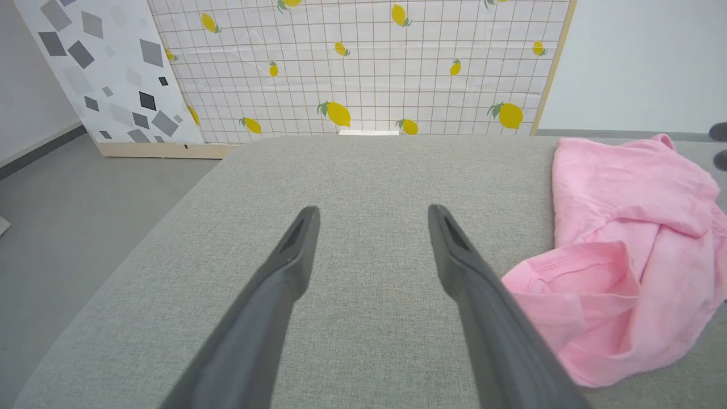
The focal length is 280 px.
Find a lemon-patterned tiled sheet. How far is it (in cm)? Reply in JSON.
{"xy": [293, 67], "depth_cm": 90.3}
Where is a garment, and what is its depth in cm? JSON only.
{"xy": [619, 294], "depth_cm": 19.1}
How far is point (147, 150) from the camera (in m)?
1.188
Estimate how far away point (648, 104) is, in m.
1.007
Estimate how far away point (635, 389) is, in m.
0.173
